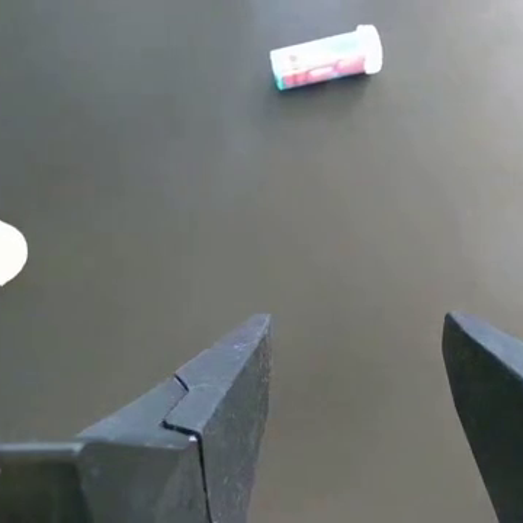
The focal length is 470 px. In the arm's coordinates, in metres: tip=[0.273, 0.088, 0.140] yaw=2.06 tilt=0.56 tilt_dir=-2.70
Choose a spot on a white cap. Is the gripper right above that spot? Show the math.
White cap: at (366, 31)
Going straight down, the gripper lands at: (336, 347)
Error right in the image: about 0.018 m
Error up in the image: about 0.180 m
Image right, in the arm's axes = (cos(yaw), sin(yaw)) = (cos(2.06), sin(2.06)) = (-0.470, 0.883)
Image up, in the arm's axes = (-sin(yaw), cos(yaw)) = (-0.883, -0.470)
Move = error right * image right + error up * image up = 0.018 * (-0.470, 0.883) + 0.180 * (-0.883, -0.470) = (-0.167, -0.069) m
New position = tip + move = (0.273, 0.088) + (-0.167, -0.069) = (0.106, 0.019) m
Distance to move = sqrt((-0.167)^2 + (-0.069)^2) = 0.181 m
Lined up (within 0.02 m)? 0.181 >= 0.02, so no
